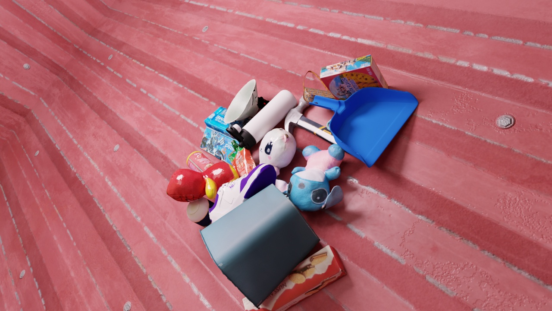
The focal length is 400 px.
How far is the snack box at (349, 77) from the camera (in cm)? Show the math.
Endpoints: (325, 85), (380, 71)
Actual span ≈ 15.6 cm
Apparent span = √((380 - 325)² + (85 - 71)²) = 57 px
Distance from the camera = focal length × actual span / apparent span = 400 × 15.6 / 57 = 109.5 cm
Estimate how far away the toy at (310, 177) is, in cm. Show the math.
Endpoints: (313, 145), (313, 211)
Actual span ≈ 17.6 cm
Apparent span = 211 - 145 = 66 px
Distance from the camera = focal length × actual span / apparent span = 400 × 17.6 / 66 = 106.7 cm
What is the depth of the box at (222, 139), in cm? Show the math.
Endpoints: (226, 108), (203, 150)
Actual span ≈ 16.1 cm
Apparent span = √((226 - 203)² + (150 - 108)²) = 48 px
Distance from the camera = focal length × actual span / apparent span = 400 × 16.1 / 48 = 134.2 cm
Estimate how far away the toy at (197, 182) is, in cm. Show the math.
Endpoints: (166, 190), (238, 177)
Actual span ≈ 22.0 cm
Apparent span = √((238 - 166)² + (190 - 177)²) = 73 px
Distance from the camera = focal length × actual span / apparent span = 400 × 22.0 / 73 = 120.5 cm
